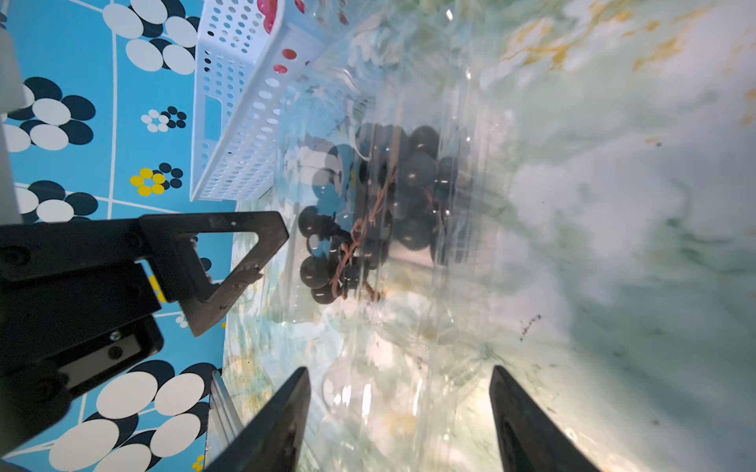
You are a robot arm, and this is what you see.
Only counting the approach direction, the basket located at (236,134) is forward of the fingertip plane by 0.178 meters.
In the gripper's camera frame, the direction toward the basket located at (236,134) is up.
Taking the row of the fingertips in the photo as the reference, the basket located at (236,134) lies above it.
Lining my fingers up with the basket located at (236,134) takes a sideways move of 0.139 meters to the left.
